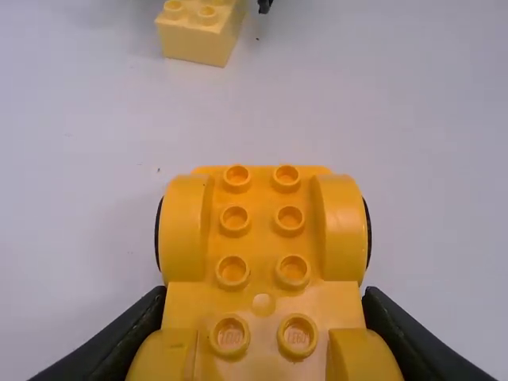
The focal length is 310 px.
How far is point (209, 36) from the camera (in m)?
0.143
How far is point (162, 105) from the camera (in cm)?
14.2
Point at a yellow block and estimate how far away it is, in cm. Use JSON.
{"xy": [198, 29], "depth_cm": 14.2}
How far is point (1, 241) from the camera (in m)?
0.110
